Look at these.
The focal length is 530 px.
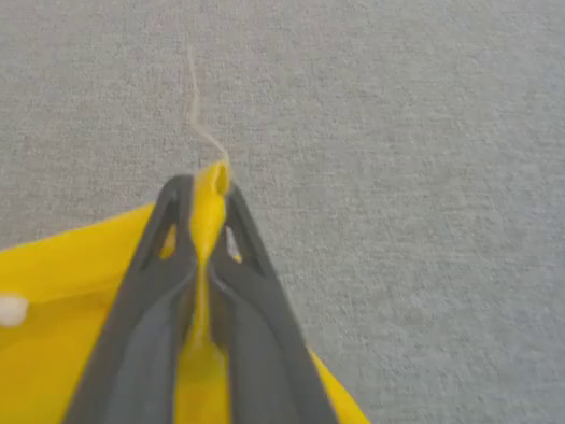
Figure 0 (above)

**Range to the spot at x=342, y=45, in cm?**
26.6

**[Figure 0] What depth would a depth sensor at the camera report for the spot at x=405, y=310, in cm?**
18.9

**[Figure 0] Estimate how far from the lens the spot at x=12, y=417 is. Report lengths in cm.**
13.8

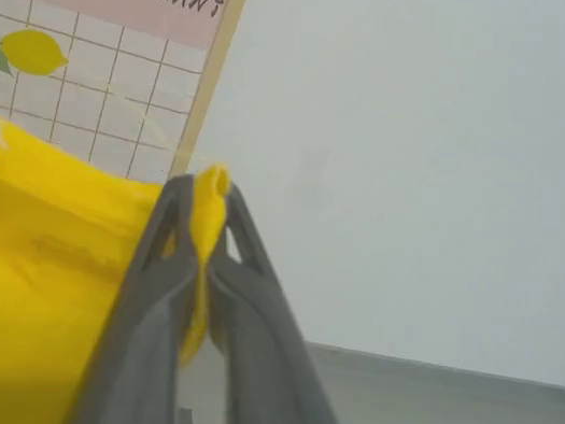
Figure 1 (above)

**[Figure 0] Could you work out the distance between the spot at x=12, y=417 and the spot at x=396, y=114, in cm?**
18.4

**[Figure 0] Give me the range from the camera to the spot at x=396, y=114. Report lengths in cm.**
23.8

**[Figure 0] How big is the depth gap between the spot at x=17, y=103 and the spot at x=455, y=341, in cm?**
3.8

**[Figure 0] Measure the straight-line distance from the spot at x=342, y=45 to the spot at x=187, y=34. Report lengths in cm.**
7.8

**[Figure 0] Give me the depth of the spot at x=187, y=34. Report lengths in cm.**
26.2

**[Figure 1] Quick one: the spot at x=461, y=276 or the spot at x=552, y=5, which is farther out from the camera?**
spot at x=461, y=276

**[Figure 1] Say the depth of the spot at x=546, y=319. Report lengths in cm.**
116.3

